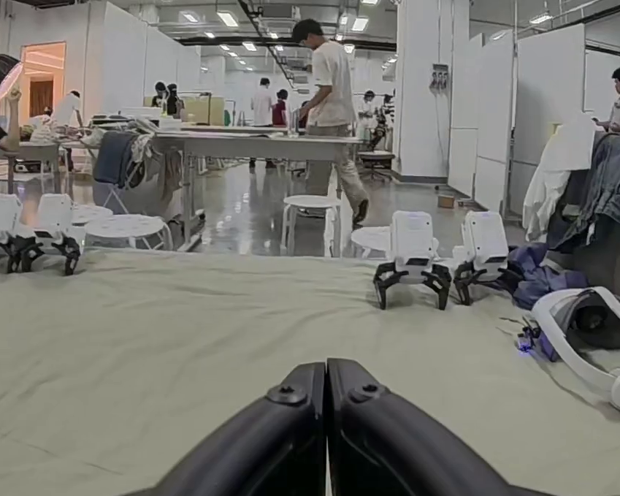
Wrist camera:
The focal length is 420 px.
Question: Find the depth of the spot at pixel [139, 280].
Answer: approx. 89.9 cm

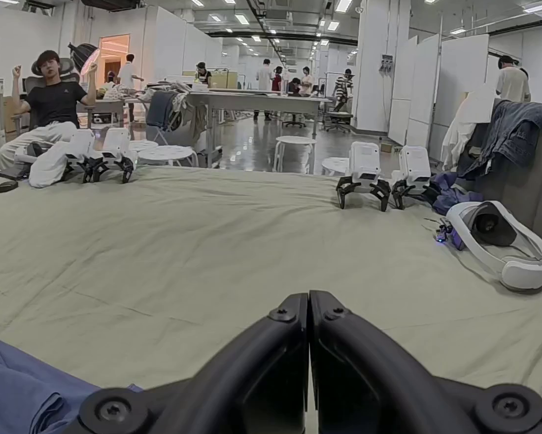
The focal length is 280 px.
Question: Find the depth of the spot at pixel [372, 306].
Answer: approx. 40.4 cm

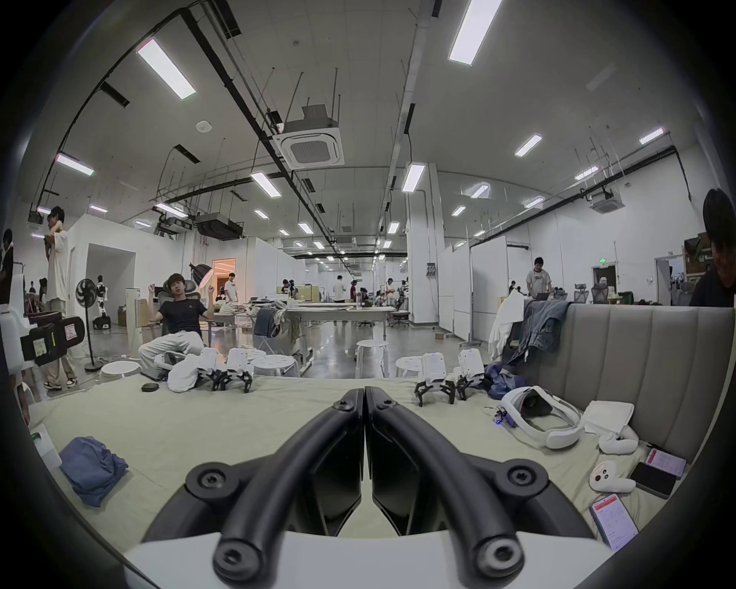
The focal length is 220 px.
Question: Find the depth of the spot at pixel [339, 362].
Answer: approx. 305.9 cm

